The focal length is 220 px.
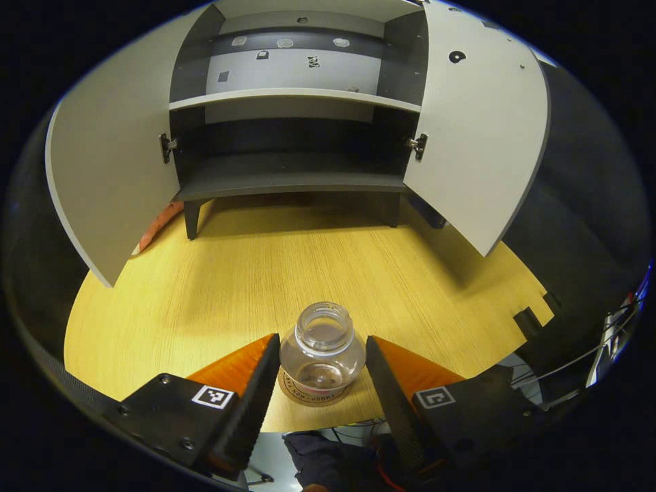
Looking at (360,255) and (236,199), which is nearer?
(360,255)

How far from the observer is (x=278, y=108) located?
1.409 ft

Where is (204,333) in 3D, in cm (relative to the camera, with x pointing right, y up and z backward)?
(-16.9, -13.6, -24.2)

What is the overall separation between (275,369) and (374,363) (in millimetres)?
64

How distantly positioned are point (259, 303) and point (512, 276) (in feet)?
1.75

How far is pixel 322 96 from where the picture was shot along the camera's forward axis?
0.843 ft

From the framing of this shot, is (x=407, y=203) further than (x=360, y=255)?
Yes

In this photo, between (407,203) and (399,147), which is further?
(407,203)

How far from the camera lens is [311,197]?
21.02 inches

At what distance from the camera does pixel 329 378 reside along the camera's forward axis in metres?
0.12

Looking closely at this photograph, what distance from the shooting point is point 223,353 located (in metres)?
0.23

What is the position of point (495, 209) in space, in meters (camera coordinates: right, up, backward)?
(0.200, 0.051, -0.202)

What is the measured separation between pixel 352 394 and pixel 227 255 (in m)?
0.32

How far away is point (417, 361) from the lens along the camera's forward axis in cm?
10.3

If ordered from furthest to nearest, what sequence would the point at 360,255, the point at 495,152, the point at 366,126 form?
the point at 366,126 > the point at 360,255 > the point at 495,152

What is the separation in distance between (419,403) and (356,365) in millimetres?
66

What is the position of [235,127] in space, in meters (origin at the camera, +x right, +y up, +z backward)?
(-0.231, 0.339, -0.437)

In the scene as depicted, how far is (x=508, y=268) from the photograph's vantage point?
0.39 meters

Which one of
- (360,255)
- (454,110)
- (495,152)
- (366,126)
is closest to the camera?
(495,152)

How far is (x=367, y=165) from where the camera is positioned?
441 mm

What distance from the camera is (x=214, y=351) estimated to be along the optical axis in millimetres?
224

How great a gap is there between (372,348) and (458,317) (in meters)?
0.24

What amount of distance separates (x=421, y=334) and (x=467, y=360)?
94 millimetres
